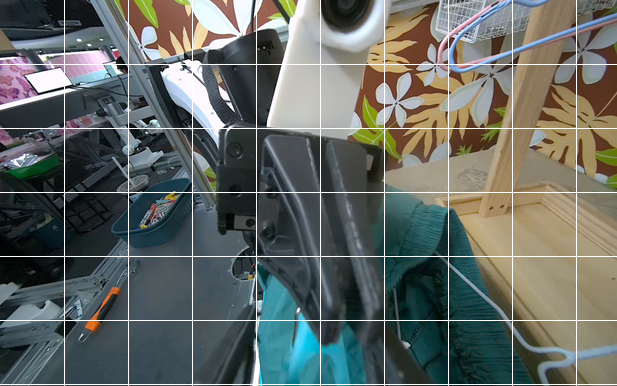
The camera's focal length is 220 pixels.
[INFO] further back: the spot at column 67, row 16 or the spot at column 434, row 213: The spot at column 67, row 16.
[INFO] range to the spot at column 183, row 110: 37.8 cm.
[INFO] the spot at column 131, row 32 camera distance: 51.2 cm.
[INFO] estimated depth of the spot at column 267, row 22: 52.0 cm.
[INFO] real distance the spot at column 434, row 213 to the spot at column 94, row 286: 78.4 cm.
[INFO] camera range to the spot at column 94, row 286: 55.2 cm.
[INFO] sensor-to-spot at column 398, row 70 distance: 59.8 cm.
